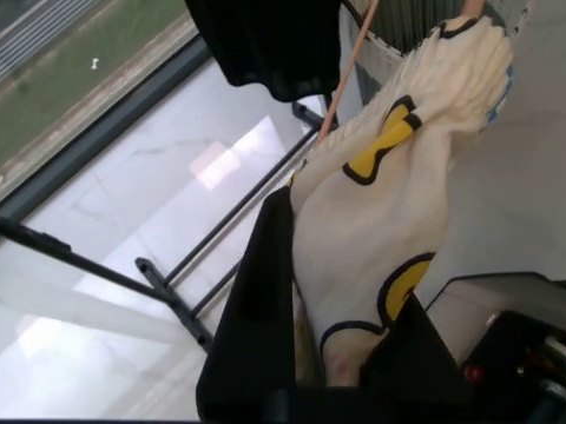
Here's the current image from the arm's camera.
Quick one: depth of the spot at pixel (72, 126)?
A. 4.5 feet
B. 6.6 feet
C. 9.7 feet
-> A
Quick check: how far is the spot at pixel (211, 78) from the spot at pixel (60, 356)?
A. 6.7 feet
B. 12.5 feet
C. 23.2 feet
D. 3.6 feet
-> D
Find the distance between the spot at pixel (1, 193) and the camera.
A. 4.4 feet
B. 8.9 feet
C. 6.3 feet
-> A
Please tell me whether the spot at pixel (211, 78) or the spot at pixel (235, 224) is farther from the camera.
A. the spot at pixel (235, 224)
B. the spot at pixel (211, 78)
-> B
What's the 3D distance the spot at pixel (1, 193) to the spot at pixel (558, 144)?
A. 11.5 feet
B. 6.0 feet
-> B
